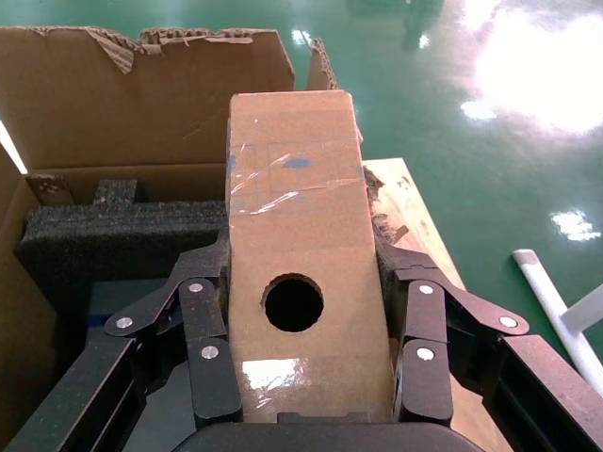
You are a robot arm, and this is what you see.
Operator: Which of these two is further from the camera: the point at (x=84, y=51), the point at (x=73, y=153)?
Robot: The more distant is the point at (x=73, y=153).
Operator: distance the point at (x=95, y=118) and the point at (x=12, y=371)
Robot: Roughly 240 mm in a straight line.
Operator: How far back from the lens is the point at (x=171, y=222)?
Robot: Looks like 377 mm.
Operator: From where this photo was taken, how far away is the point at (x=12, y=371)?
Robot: It's about 345 mm away.
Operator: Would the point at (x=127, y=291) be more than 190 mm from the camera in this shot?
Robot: Yep.
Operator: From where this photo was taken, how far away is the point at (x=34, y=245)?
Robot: I'd estimate 360 mm.
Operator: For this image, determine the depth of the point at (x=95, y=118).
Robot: Approximately 370 mm.
